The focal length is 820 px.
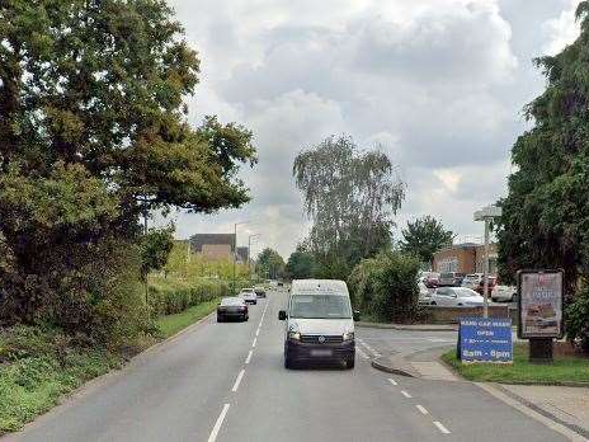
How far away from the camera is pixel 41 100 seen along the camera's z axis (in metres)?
22.4

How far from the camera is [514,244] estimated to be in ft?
96.3

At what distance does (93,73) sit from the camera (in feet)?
74.5

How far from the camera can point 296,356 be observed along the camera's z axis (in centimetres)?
2145

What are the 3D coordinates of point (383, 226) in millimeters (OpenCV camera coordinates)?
(6891, 440, 62724)

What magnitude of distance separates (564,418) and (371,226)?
49185 millimetres

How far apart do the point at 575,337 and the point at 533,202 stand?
5684 millimetres

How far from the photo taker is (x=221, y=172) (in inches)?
1006

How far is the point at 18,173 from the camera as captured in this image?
21.1m

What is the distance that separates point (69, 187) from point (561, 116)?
16.4 m

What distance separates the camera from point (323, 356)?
21393mm

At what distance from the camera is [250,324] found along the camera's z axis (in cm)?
4525

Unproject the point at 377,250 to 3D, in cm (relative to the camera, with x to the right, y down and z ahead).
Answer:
(624, 224, 6115)

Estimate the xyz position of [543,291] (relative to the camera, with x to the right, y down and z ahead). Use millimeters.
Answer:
(6601, 1865, 21409)

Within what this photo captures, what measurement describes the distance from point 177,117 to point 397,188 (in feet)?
131

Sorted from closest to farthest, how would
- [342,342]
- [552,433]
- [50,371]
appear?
[552,433] → [50,371] → [342,342]

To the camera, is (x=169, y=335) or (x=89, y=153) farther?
(x=169, y=335)

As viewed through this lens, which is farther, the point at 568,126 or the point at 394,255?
the point at 394,255

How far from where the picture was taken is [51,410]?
49.1ft

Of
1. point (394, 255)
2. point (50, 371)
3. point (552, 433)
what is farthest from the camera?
point (394, 255)

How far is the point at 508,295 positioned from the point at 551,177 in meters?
24.8

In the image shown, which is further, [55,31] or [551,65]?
[551,65]

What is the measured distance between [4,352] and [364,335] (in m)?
20.2
